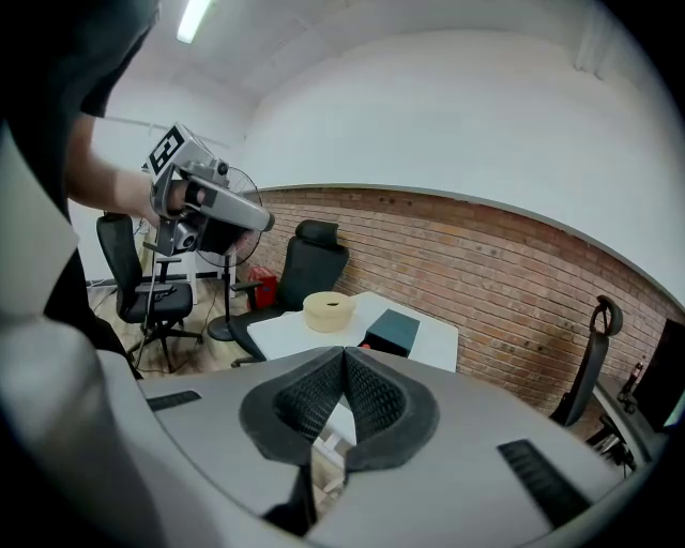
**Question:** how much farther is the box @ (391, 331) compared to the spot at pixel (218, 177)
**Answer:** 36.3 cm

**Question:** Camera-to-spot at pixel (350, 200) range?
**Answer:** 119.6 cm

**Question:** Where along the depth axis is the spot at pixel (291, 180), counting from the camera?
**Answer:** 139.0 cm

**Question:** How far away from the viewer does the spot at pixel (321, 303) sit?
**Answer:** 61.4 cm

